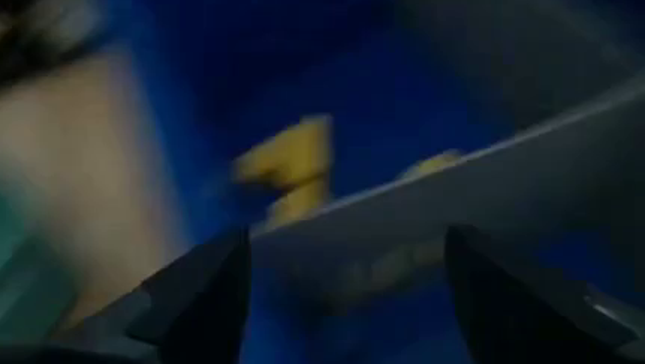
Prompt: Nearer to camera: the point at (490, 214), or the point at (639, 62)?
Response: It looks like the point at (639, 62) is nearer.

Prompt: Estimate how far the point at (639, 62) lies from the point at (20, 264) in the physical scene. Roughly is fine.
Response: My estimate is 422 mm.

Prompt: How far does the point at (319, 17) lie from the point of view of this shot? Roughly is fine.
Response: 495 mm, roughly.

Prompt: Estimate the camera's range to the point at (508, 217). Roughly is fine.
Response: Roughly 320 mm from the viewpoint.

